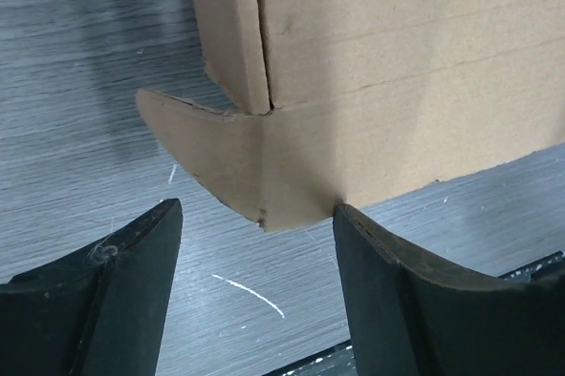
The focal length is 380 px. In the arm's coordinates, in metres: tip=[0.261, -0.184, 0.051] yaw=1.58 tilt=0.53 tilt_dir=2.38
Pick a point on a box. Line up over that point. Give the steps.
Box: at (389, 64)
Going straight down, the gripper lands at: (253, 204)
Gap right in the image ~ 0.035 m
Gap up in the image ~ 0.059 m
Image right, in the arm's axes = (cos(yaw), sin(yaw)) = (cos(1.58), sin(1.58)) = (-0.009, 1.000)
Image up, in the arm's axes = (-sin(yaw), cos(yaw)) = (-1.000, -0.009)
Move = gap right * image right + gap up * image up = 0.035 * (-0.009, 1.000) + 0.059 * (-1.000, -0.009) = (-0.059, 0.034) m
Target = tip + move = (0.261, -0.184) + (-0.059, 0.034) = (0.202, -0.150) m
Distance to move = sqrt((-0.059)**2 + 0.034**2) = 0.068 m
Already lined up (within 0.02 m)? 0.068 >= 0.02, so no
